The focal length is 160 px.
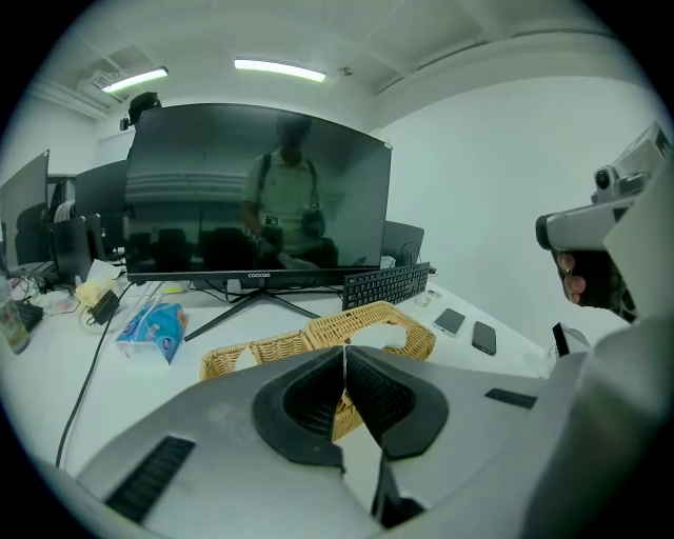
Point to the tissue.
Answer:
(377, 334)

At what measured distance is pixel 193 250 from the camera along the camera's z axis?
23.9 centimetres

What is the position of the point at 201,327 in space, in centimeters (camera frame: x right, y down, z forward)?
(-28.4, 12.3, 25.6)

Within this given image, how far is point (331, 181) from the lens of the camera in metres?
0.320

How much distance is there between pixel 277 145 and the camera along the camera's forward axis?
0.254 m

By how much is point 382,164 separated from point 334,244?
249 mm

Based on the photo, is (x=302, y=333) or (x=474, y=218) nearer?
(x=302, y=333)

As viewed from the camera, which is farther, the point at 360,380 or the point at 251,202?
the point at 251,202

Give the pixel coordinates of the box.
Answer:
[404, 330]

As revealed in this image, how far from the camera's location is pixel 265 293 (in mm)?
394

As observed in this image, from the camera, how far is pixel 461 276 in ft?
3.644

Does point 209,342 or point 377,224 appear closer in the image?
point 209,342

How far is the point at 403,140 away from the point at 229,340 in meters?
2.488

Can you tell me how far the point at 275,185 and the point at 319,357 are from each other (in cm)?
30.7

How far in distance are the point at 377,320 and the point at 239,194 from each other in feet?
1.101

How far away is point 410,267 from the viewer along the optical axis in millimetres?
499

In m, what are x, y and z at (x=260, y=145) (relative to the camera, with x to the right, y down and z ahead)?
(-0.151, -0.236, 0.241)

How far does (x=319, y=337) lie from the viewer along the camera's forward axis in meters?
0.197

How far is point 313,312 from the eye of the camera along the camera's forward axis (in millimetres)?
402

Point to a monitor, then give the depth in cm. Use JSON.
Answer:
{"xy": [254, 196], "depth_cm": 26.6}
